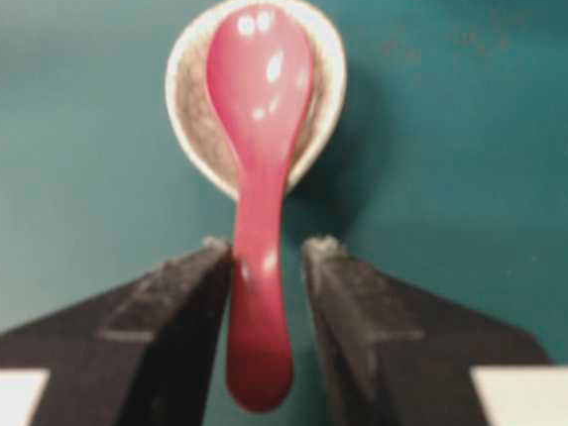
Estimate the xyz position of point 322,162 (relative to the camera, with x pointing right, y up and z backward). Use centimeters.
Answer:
(1.4, 1.8, -23.3)

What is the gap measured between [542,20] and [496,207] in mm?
93

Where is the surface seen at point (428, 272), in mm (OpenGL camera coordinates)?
(46, -19, -203)

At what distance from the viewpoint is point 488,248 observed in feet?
0.673

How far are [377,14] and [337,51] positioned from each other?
0.298 ft

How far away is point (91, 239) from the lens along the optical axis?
22.9 cm

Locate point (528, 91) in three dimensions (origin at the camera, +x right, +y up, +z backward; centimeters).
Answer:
(9.0, 4.5, -23.9)

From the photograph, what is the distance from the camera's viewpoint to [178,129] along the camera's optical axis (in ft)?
0.626

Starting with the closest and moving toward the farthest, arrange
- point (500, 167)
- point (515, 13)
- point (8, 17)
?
point (500, 167), point (515, 13), point (8, 17)

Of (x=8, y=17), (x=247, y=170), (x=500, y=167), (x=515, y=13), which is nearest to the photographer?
(x=247, y=170)

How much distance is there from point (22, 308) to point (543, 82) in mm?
203

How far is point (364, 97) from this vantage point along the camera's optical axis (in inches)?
9.75

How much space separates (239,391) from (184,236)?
0.262ft

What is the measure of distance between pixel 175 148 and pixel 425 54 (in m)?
0.105

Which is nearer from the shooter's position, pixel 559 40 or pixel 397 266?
pixel 397 266

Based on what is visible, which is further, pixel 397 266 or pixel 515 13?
pixel 515 13

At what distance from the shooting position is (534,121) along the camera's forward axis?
9.07 inches

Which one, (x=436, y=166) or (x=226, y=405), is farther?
(x=436, y=166)

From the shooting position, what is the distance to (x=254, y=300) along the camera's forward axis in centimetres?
16.2

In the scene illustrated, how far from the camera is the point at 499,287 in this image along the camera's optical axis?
19.7 centimetres

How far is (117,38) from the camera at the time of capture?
0.291 m

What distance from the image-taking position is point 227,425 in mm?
186

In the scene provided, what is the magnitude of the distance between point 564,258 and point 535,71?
0.264 feet
